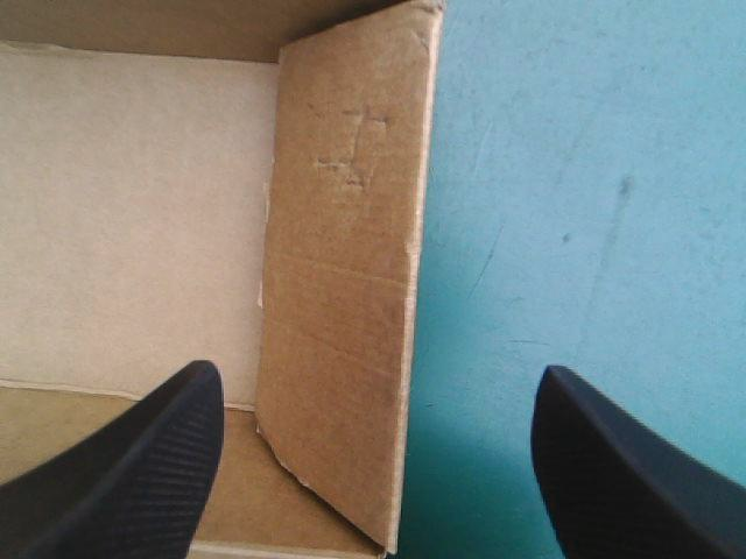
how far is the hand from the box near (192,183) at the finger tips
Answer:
8.1 inches.
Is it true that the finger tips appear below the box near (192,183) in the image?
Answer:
Yes.
